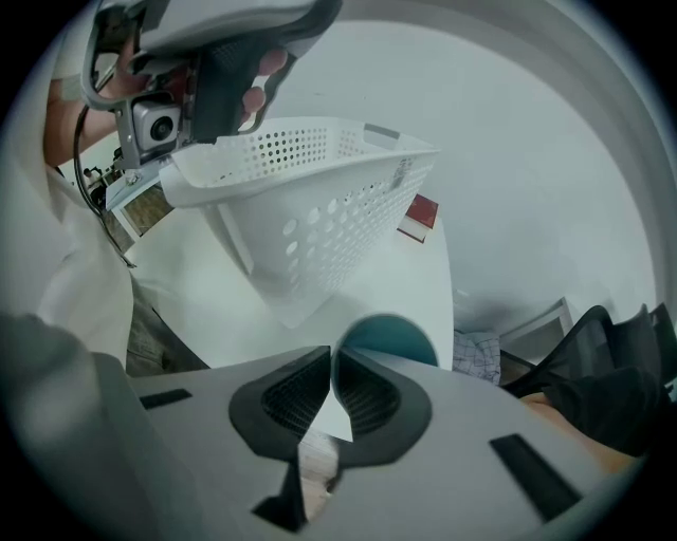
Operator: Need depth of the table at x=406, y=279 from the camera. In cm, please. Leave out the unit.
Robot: 30.0
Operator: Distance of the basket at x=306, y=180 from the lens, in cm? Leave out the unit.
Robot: 6.1
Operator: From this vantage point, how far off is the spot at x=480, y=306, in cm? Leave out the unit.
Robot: 70.0
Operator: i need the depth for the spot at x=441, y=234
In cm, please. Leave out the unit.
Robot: 41.1
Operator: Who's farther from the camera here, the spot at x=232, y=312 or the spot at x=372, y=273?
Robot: spot at x=372, y=273
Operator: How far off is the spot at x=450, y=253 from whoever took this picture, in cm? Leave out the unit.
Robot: 60.7
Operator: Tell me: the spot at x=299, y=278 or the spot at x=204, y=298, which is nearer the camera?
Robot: spot at x=299, y=278
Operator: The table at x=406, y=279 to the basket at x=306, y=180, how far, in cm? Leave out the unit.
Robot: 28.8
